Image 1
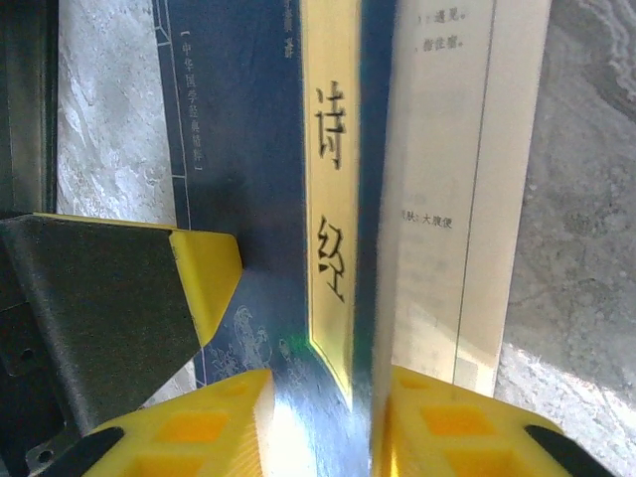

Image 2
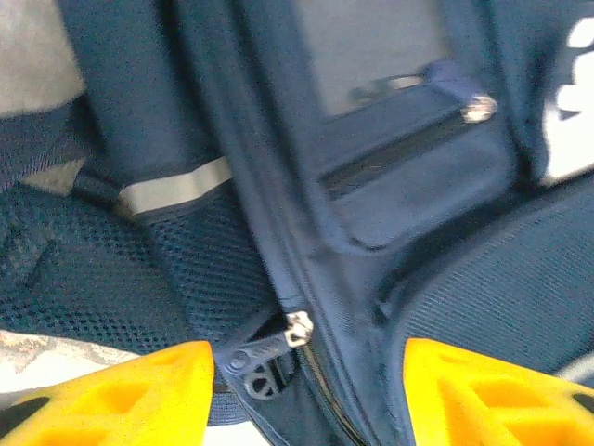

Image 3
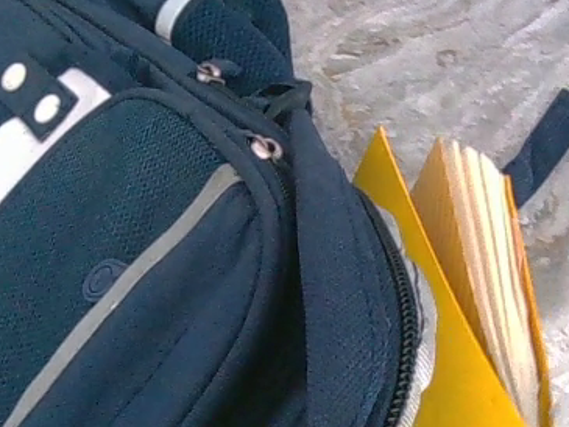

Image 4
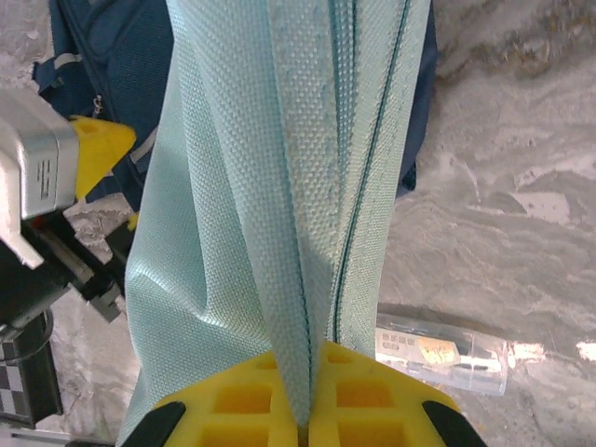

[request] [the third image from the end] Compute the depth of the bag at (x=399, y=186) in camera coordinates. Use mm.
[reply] 172
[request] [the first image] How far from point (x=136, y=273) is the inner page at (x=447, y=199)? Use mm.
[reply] 84
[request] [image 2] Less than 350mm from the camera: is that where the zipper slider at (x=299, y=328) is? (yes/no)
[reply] Yes.
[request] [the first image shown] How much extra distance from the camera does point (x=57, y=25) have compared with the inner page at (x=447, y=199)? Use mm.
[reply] 100
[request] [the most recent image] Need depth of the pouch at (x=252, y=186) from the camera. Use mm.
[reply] 75
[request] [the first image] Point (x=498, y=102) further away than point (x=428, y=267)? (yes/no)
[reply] No.
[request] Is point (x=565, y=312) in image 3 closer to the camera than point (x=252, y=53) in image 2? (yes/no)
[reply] No.
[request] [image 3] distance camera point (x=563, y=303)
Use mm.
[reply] 333
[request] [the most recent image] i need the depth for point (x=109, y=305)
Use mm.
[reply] 204
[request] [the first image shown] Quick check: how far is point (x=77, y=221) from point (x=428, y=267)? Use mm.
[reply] 92
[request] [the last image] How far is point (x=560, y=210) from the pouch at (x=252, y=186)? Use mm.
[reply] 245
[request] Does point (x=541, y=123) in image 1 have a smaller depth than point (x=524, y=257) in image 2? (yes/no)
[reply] Yes.
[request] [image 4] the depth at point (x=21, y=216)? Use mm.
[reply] 168
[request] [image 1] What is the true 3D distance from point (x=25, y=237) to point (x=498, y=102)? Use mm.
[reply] 112
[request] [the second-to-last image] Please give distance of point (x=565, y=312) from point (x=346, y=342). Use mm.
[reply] 271
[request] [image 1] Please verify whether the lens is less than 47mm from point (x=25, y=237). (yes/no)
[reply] No.
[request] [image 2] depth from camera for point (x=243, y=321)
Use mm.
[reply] 161
